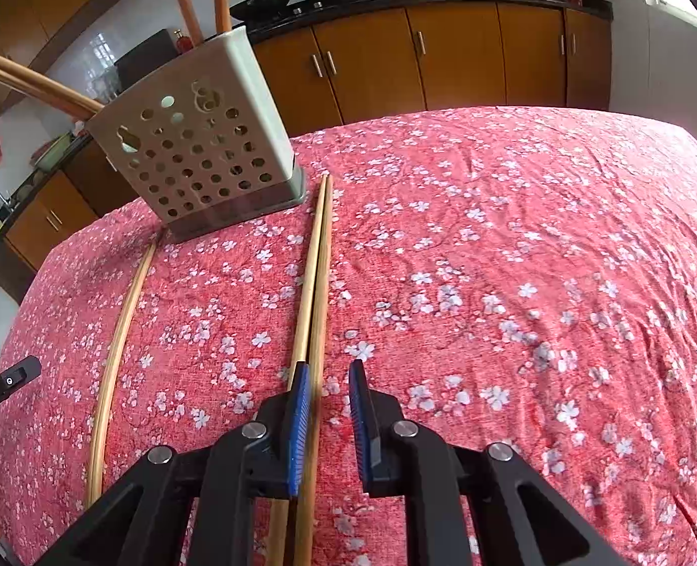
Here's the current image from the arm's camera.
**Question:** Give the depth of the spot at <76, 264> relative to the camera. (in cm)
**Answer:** 30.9 centimetres.

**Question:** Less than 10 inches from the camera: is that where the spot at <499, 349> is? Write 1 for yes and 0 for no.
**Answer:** 1

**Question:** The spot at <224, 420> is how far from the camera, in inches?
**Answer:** About 5.4 inches.

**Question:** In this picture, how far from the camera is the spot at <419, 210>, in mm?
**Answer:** About 199 millimetres.

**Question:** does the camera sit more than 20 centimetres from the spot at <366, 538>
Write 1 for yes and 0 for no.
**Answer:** 0

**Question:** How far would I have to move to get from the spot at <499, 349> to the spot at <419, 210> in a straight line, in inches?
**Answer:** I get 4.2 inches.

